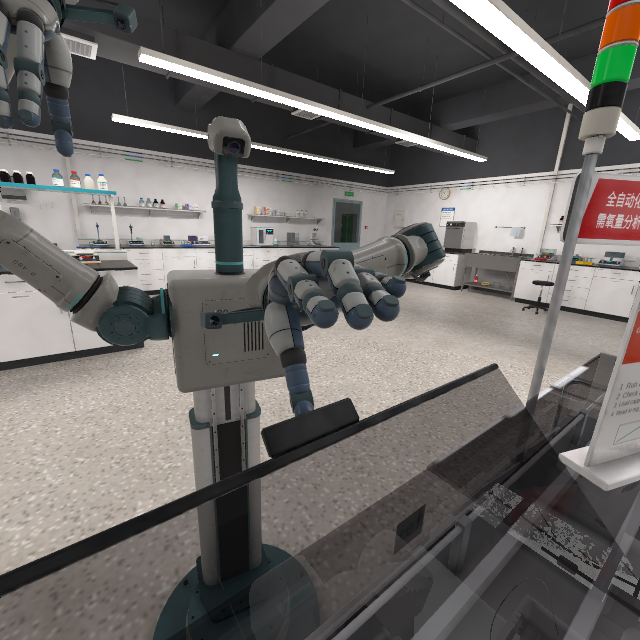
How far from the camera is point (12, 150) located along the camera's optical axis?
497.3cm

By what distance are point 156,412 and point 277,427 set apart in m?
2.470

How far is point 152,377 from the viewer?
2.846 m

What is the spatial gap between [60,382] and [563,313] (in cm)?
734.9

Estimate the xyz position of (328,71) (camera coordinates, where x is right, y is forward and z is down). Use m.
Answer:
(0.145, 5.526, -4.246)

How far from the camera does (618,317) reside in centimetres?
546.7

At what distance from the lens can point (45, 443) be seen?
1.962 m

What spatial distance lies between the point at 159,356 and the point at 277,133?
20.359 feet

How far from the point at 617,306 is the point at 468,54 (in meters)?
4.676

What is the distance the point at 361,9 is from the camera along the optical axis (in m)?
3.939

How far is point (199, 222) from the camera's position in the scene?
22.440 ft

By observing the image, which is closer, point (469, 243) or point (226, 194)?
point (226, 194)

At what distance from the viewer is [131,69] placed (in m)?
5.581

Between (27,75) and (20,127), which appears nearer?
(27,75)

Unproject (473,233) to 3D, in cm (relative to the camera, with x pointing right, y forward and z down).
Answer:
(368.7, 776.8, -207.8)

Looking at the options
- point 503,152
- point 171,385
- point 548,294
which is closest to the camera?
point 171,385

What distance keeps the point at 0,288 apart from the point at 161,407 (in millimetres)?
1743

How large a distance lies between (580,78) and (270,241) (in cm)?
573.1

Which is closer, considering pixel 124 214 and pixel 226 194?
pixel 226 194

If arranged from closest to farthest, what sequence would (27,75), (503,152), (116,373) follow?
(27,75), (116,373), (503,152)

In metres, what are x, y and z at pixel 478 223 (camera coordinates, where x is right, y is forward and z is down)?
(3.808, 7.771, -2.318)

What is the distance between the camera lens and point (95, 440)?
6.581 feet

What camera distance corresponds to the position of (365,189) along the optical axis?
9.182m
